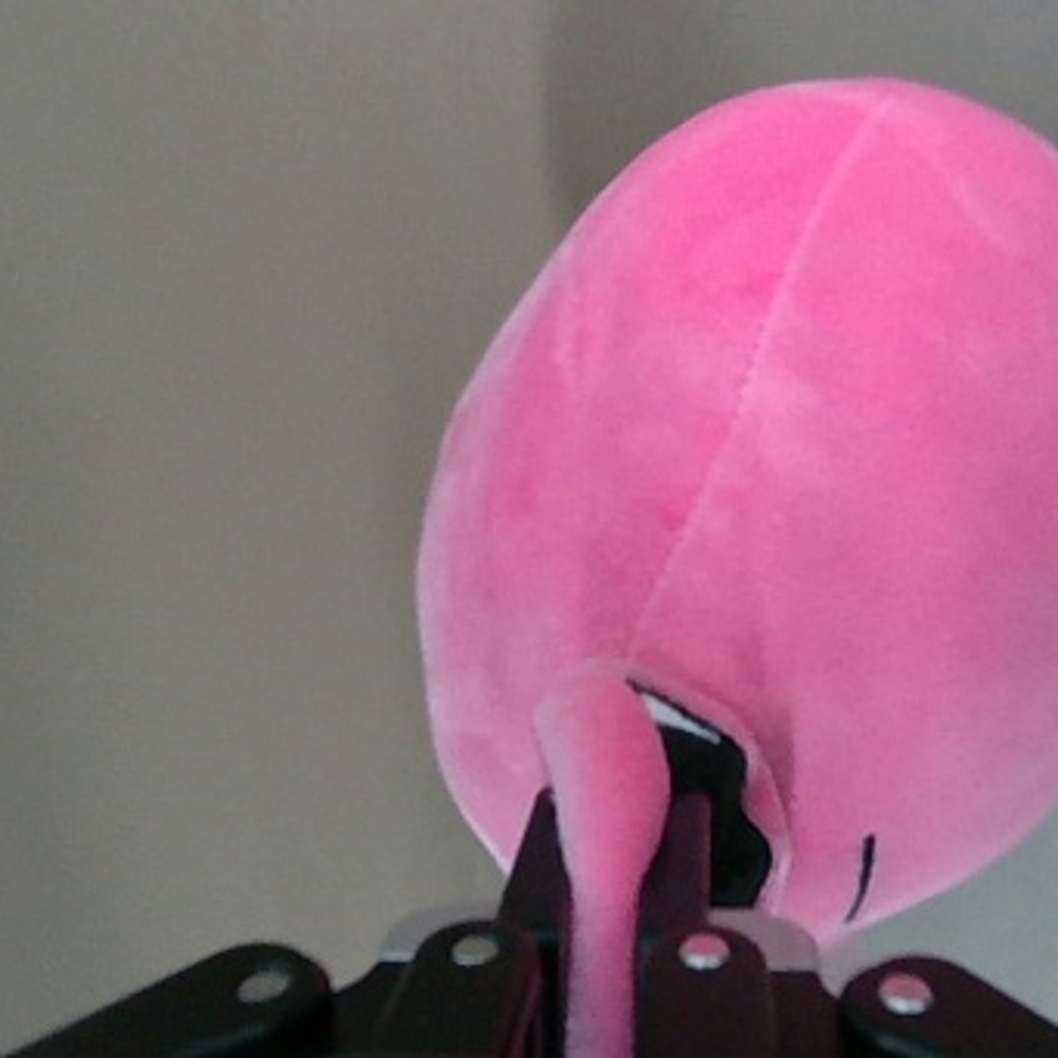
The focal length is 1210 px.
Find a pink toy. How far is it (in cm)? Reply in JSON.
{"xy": [805, 460], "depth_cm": 17.4}
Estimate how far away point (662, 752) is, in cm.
14.8
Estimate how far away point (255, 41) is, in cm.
35.8
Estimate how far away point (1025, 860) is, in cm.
39.0
